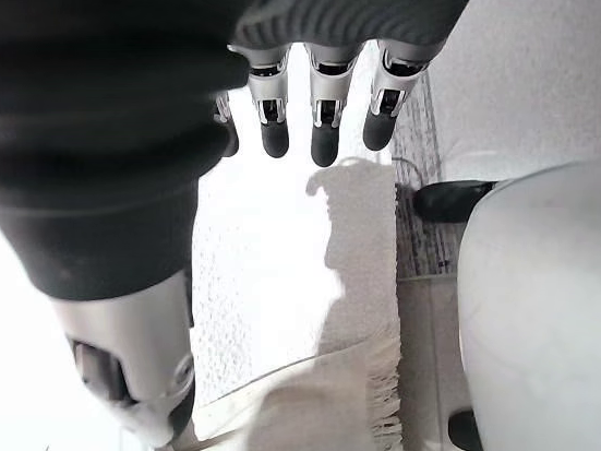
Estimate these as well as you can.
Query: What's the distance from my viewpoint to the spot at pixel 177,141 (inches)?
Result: approximately 2.6 in
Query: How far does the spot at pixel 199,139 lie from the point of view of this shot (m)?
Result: approximately 0.071 m
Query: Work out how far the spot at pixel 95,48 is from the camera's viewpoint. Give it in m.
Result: approximately 0.051 m
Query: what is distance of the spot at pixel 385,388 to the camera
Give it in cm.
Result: approximately 43.0 cm
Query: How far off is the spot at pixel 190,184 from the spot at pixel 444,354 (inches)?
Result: approximately 26.2 in
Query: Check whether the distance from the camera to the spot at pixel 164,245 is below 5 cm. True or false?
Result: false
